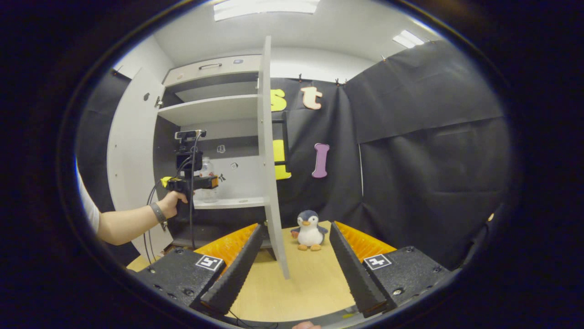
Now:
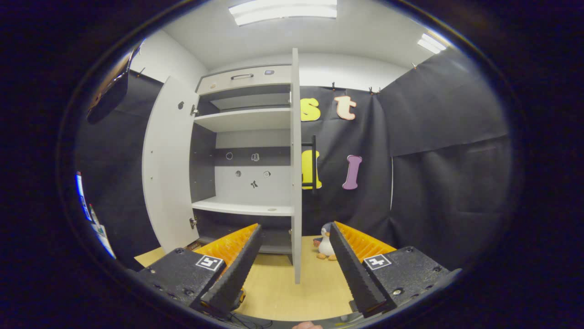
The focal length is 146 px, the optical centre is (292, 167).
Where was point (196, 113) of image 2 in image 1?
[160, 105]
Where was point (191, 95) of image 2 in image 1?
[158, 86]
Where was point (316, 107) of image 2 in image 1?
[282, 97]
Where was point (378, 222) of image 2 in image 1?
[352, 209]
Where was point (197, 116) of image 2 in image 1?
[161, 107]
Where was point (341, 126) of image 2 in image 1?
[308, 115]
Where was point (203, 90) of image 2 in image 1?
[170, 81]
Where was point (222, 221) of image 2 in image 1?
[194, 221]
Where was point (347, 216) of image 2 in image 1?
[321, 204]
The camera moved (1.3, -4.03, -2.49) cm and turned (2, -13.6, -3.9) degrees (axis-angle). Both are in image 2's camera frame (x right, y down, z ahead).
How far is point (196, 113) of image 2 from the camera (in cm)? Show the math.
In image 1: (160, 105)
Lens distortion: too large to triangulate
Estimated depth ≈ 54.6 cm
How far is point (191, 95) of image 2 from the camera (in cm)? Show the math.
In image 1: (158, 86)
Lens distortion: too large to triangulate
Estimated depth ≈ 47.2 cm
